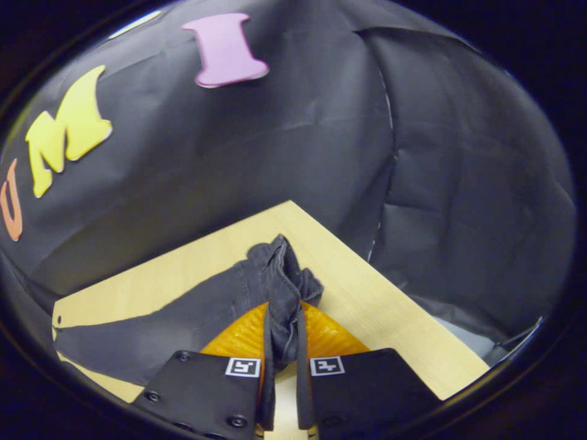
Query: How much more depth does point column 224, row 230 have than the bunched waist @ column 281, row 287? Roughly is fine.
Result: 0.33 metres
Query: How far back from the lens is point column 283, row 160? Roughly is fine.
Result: 0.47 metres
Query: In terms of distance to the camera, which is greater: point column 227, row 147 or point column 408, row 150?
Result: Point column 408, row 150
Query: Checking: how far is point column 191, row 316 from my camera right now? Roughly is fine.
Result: 0.23 metres
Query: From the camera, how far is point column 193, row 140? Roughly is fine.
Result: 0.35 metres
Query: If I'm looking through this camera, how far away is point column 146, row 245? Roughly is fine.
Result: 0.41 metres
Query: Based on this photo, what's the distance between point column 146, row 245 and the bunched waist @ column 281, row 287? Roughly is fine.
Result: 0.46 metres
